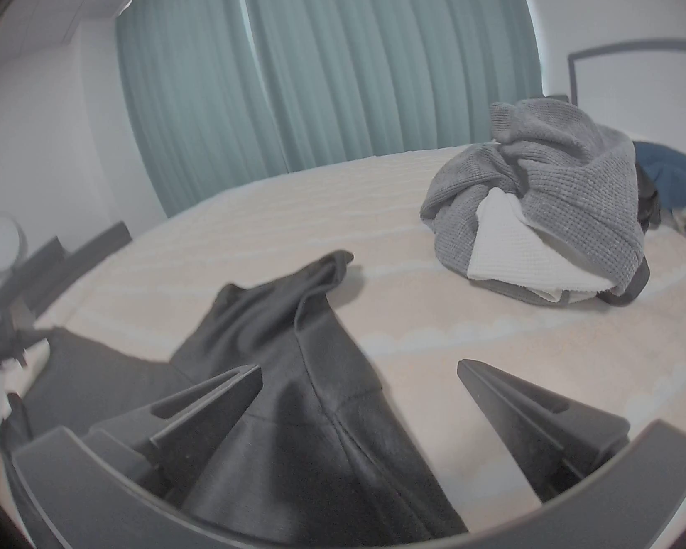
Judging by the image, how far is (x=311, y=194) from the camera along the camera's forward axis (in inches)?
19.11

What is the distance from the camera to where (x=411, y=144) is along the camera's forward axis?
3.614 feet

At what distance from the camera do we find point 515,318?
11.2 cm

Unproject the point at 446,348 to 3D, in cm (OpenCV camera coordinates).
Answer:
(5.9, 4.3, 11.3)

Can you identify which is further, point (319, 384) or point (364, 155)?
point (364, 155)

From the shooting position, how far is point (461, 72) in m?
0.78

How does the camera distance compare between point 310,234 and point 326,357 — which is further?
point 310,234

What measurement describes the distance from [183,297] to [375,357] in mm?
239

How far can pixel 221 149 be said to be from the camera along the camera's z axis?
1.34 meters

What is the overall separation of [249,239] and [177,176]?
199.1cm

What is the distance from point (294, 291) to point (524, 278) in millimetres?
153

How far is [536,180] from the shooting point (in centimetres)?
9.6

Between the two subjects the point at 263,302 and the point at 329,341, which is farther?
the point at 263,302

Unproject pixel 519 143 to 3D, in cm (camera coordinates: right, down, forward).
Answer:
(14.9, -10.9, 12.8)

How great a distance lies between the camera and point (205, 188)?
156.8cm

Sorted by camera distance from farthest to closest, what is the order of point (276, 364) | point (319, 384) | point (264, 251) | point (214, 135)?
point (214, 135) > point (264, 251) > point (276, 364) > point (319, 384)

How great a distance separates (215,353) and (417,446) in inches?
5.03

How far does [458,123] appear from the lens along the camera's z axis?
965 millimetres

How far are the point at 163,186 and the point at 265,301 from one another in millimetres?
2411

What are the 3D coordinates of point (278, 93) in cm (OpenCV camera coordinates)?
(-41.8, -111.6, 105.2)

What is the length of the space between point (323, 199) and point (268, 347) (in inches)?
14.14

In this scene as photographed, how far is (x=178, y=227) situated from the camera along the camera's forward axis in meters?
0.62

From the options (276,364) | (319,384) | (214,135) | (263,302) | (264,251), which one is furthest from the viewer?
(214,135)
